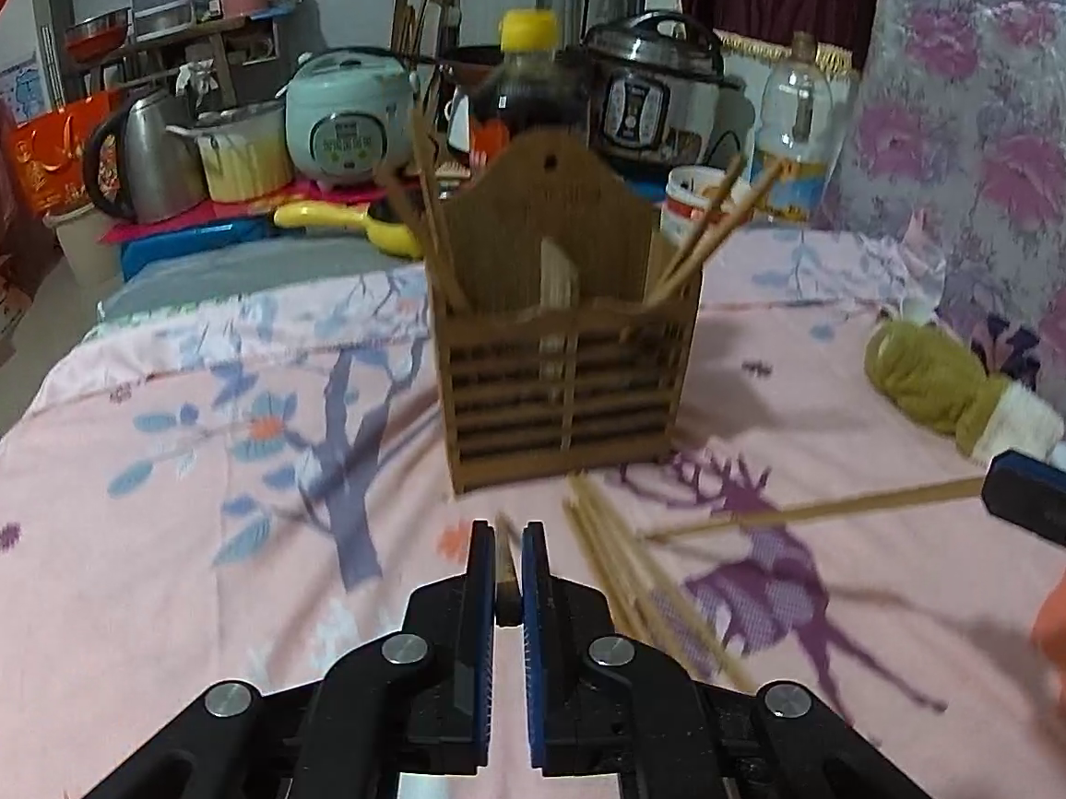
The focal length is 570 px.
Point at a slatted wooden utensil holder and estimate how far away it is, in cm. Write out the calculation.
Pixel: (559, 374)
Opposite edges: (546, 131), (586, 468)
Span in the image = sqrt((586 - 546)^2 + (468 - 131)^2) = 339 px
True span ≈ 20.0 cm
Distance from the camera = focal length * true span / span in the image = 570 * 20.0 / 339 = 33.6 cm
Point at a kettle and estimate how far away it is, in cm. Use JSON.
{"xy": [159, 175], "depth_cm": 74.9}
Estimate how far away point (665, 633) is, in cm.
25.7
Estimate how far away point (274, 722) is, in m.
0.067
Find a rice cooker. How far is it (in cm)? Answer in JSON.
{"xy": [349, 104], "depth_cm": 72.6}
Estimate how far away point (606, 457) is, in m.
0.348
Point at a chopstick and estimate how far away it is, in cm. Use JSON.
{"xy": [922, 495], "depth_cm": 31.9}
